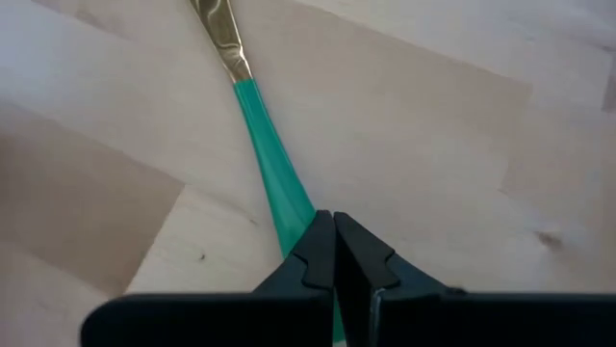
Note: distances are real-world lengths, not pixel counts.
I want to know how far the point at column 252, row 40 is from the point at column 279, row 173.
6.2 centimetres
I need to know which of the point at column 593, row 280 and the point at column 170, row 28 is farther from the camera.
the point at column 170, row 28
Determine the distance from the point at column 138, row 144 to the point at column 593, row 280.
17.4 centimetres
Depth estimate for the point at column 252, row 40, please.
13.7 centimetres
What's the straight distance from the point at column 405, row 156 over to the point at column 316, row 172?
3.5 centimetres
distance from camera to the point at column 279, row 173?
12.0 centimetres
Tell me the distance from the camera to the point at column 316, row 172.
12.1 centimetres
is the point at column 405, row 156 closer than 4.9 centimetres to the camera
no
